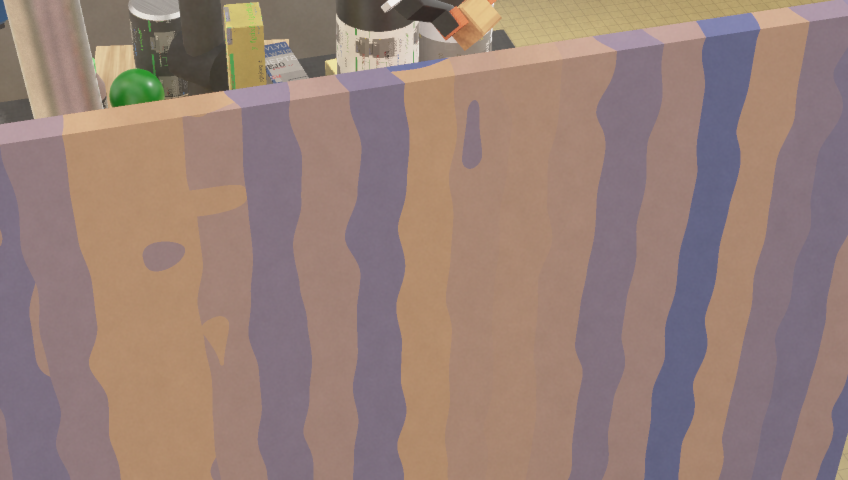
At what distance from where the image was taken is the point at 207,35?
61.86 inches

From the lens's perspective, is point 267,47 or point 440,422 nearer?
point 440,422

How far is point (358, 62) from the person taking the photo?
1.600 metres

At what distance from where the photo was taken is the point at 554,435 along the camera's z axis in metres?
1.135

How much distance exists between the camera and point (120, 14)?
1986 mm

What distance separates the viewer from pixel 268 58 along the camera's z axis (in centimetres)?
173.3

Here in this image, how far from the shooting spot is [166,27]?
168.2 cm

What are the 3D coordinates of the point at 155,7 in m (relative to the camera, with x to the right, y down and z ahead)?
(-0.297, -0.257, 1.689)

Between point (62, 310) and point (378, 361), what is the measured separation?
22.0cm

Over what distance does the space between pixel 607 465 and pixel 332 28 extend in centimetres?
106.4

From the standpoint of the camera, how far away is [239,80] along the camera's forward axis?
1.514 meters

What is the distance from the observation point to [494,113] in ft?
3.061

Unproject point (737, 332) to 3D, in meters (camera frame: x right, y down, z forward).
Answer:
(0.231, 0.068, 1.126)

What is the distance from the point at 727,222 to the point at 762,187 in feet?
0.111

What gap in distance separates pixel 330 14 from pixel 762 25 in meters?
1.185

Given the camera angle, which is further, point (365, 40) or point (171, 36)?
point (171, 36)

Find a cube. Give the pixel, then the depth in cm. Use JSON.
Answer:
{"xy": [477, 22], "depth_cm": 120.3}

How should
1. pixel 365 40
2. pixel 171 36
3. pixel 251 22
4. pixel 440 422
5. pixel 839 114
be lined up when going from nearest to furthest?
pixel 839 114, pixel 440 422, pixel 251 22, pixel 365 40, pixel 171 36
